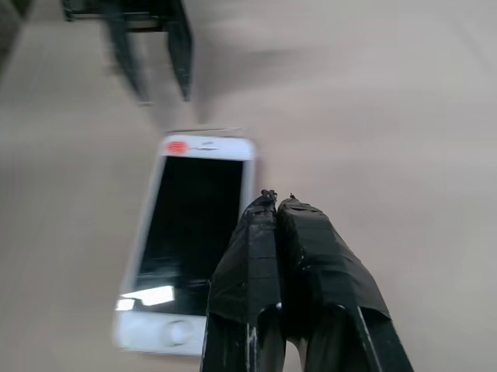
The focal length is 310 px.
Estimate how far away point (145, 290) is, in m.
0.147
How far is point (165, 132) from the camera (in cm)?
19.5
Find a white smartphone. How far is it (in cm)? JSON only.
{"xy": [187, 243], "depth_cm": 16.0}
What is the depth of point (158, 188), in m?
0.175
